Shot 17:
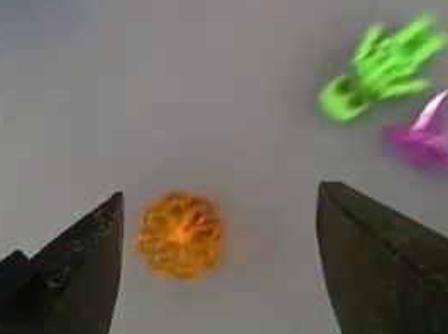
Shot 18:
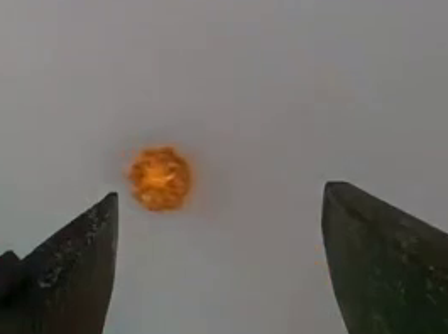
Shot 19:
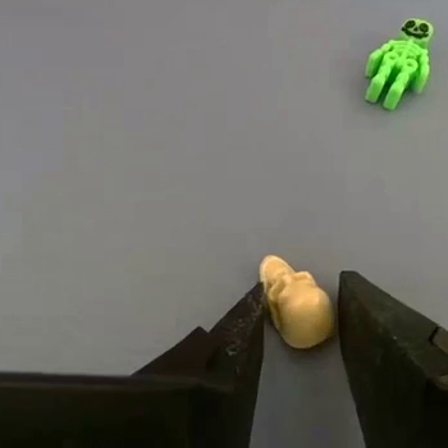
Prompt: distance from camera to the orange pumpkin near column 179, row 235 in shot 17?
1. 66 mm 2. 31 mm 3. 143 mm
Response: 3. 143 mm

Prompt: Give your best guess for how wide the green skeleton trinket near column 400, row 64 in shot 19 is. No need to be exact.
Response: 19 mm

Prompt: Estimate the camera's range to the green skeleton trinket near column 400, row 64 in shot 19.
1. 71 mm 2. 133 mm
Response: 2. 133 mm

